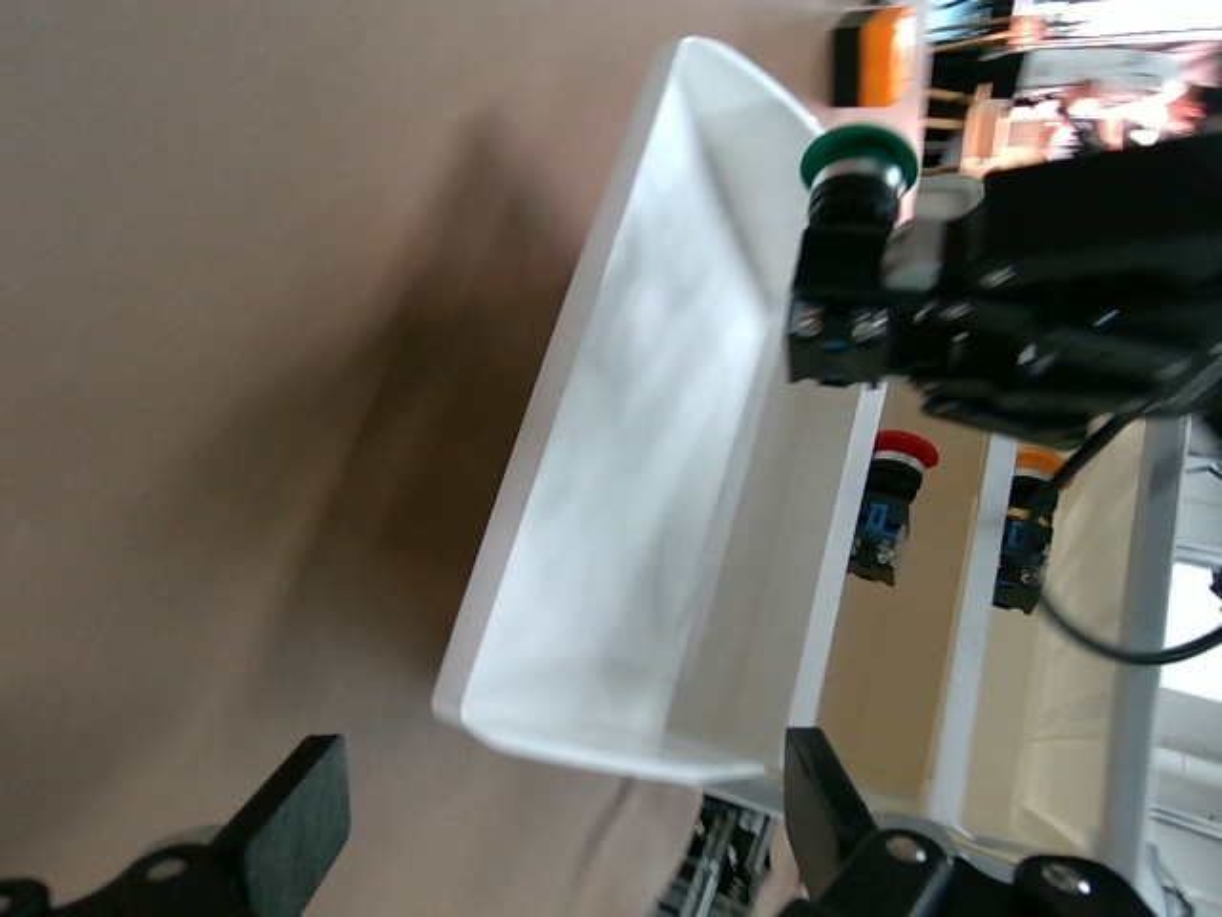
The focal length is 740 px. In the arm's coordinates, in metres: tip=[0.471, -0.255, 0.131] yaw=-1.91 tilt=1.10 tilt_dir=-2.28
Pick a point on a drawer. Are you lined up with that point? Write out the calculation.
Drawer: pixel (650, 478)
Spot straight below the gripper: (176, 587)
Offset right in the image ~ 0.175 m
Offset up in the image ~ -0.021 m, ignoring height (the point only appears above the landing spot because of the viewpoint)
Image right, in the arm's axes = (cos(yaw), sin(yaw)) = (cos(-1.91), sin(-1.91)) = (-0.333, -0.943)
Image up, in the arm's axes = (-sin(yaw), cos(yaw)) = (0.943, -0.333)
Move = offset right * image right + offset up * image up = 0.175 * (-0.333, -0.943) + (-0.021) * (0.943, -0.333) = (-0.078, -0.158) m
New position = tip + move = (0.471, -0.255) + (-0.078, -0.158) = (0.393, -0.413) m
Length of the move = sqrt((-0.078)**2 + (-0.158)**2) = 0.176 m
Lined up (within 0.02 m)? 0.176 >= 0.02, so no
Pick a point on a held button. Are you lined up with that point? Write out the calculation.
Held button: pixel (854, 149)
Spot straight below the gripper: (176, 587)
Offset right in the image ~ 0.168 m
Offset up in the image ~ 0.119 m
Image right, in the arm's axes = (cos(yaw), sin(yaw)) = (cos(-1.91), sin(-1.91)) = (-0.333, -0.943)
Image up, in the arm's axes = (-sin(yaw), cos(yaw)) = (0.943, -0.333)
Move = offset right * image right + offset up * image up = 0.168 * (-0.333, -0.943) + 0.119 * (0.943, -0.333) = (0.056, -0.198) m
New position = tip + move = (0.471, -0.255) + (0.056, -0.198) = (0.527, -0.453) m
Length of the move = sqrt(0.056**2 + (-0.198)**2) = 0.206 m
Lined up (within 0.02 m)? 0.206 >= 0.02, so no
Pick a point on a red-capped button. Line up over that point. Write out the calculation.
Red-capped button: pixel (892, 501)
Spot straight below the gripper: (176, 587)
Offset right in the image ~ 0.261 m
Offset up in the image ~ -0.050 m, ignoring height (the point only appears above the landing spot because of the viewpoint)
Image right, in the arm's axes = (cos(yaw), sin(yaw)) = (cos(-1.91), sin(-1.91)) = (-0.333, -0.943)
Image up, in the arm's axes = (-sin(yaw), cos(yaw)) = (0.943, -0.333)
Move = offset right * image right + offset up * image up = 0.261 * (-0.333, -0.943) + (-0.050) * (0.943, -0.333) = (-0.134, -0.229) m
New position = tip + move = (0.471, -0.255) + (-0.134, -0.229) = (0.337, -0.484) m
Length of the move = sqrt((-0.134)**2 + (-0.229)**2) = 0.265 m
Already lined up (within 0.02 m)? 0.265 >= 0.02, so no
